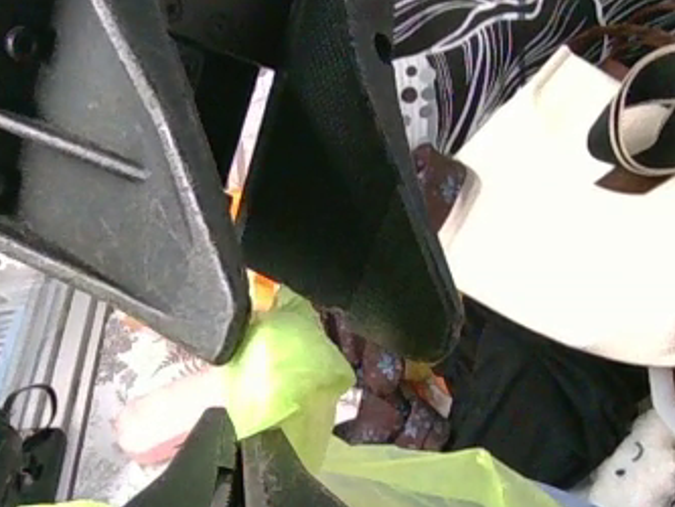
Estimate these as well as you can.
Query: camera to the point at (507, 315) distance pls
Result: 59.8 centimetres
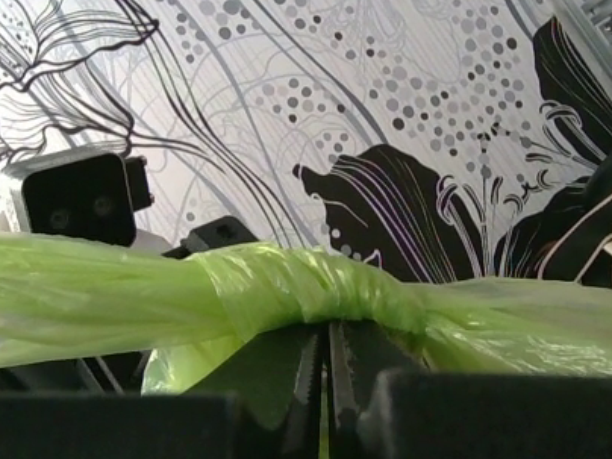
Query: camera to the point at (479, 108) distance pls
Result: 72.3 centimetres
